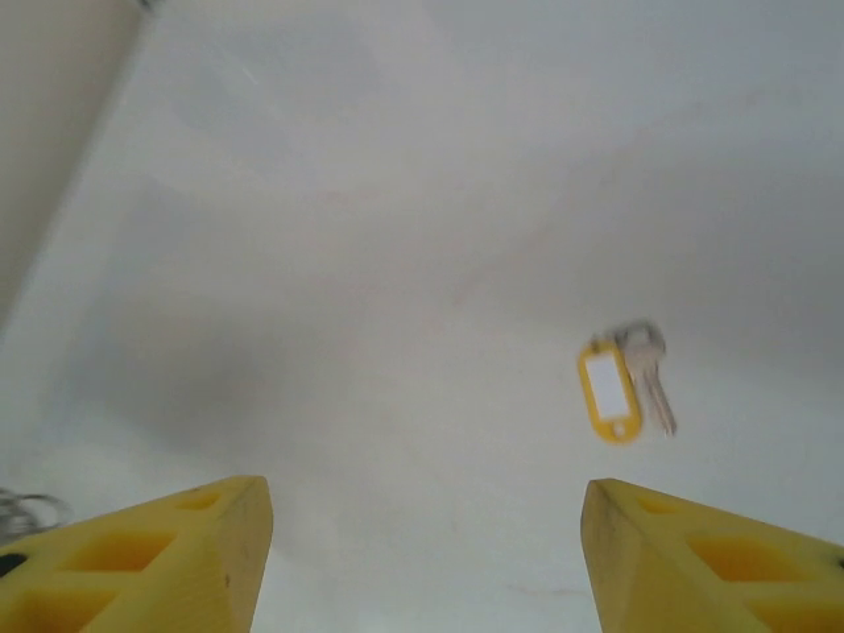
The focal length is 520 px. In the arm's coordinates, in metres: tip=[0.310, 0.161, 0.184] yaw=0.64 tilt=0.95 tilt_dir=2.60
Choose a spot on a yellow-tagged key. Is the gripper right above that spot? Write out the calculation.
Yellow-tagged key: at (608, 385)
Spot straight below the gripper: (600, 517)
Error right in the picture ≈ 0.012 m
Error up in the picture ≈ 0.057 m
Picture right, in the arm's axes = (cos(yaw), sin(yaw)) = (cos(0.64), sin(0.64)) = (0.802, 0.597)
Picture up, in the arm's axes = (-sin(yaw), cos(yaw)) = (-0.597, 0.802)
Move = error right · picture right + error up · picture up = 0.012 · (0.802, 0.597) + 0.057 · (-0.597, 0.802) = (-0.024, 0.053) m
Goal = tip + move = (0.310, 0.161) + (-0.024, 0.053) = (0.286, 0.214) m
Length of the move = √((-0.024)² + 0.053²) = 0.058 m
Lined up (within 0.02 m)? 0.058 ≥ 0.02, so no
